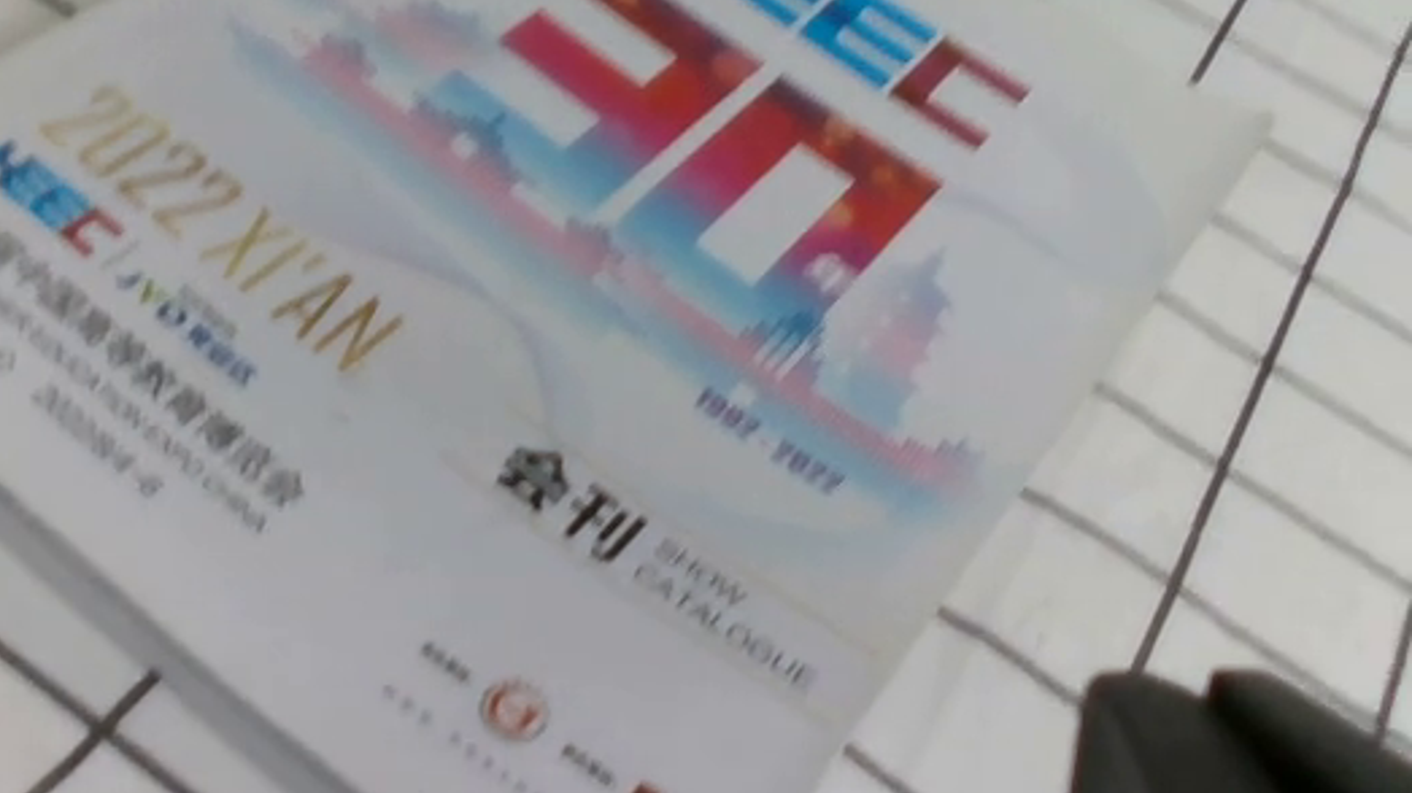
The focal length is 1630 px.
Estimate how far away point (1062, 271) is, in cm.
37.5
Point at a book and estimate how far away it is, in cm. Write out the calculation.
Position in the image: (492, 319)
Edges: (101, 6), (949, 587)
Span in pixels = √((949 − 101)² + (587 − 6)²) = 1028 px
Physical span ≈ 20.8 cm
Distance = focal length × physical span ÷ span in pixels = 1630 × 20.8 ÷ 1028 = 33.0 cm
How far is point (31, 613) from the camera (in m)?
0.271
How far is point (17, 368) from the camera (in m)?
0.289
